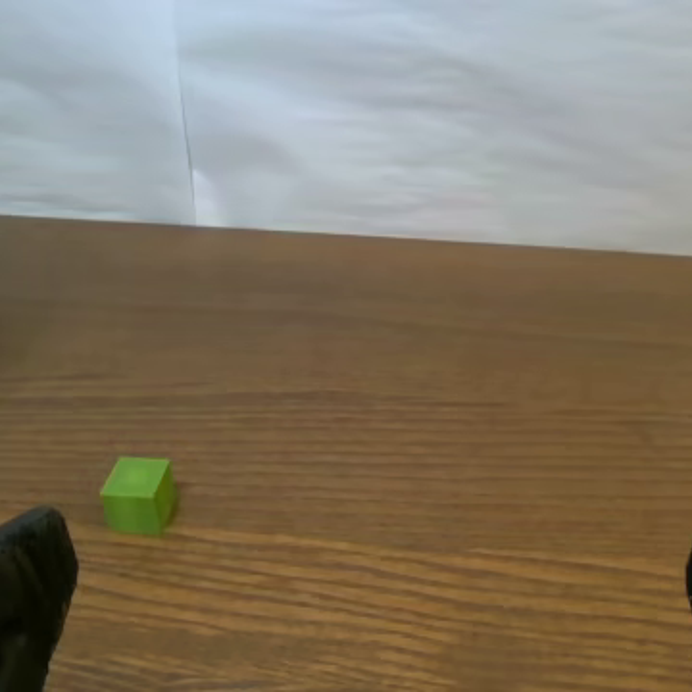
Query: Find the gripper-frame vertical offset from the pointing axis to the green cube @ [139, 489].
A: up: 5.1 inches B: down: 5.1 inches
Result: B
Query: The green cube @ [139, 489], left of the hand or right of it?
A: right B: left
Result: B
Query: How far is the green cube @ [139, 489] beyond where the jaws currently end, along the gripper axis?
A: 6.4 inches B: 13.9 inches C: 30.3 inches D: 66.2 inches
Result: A
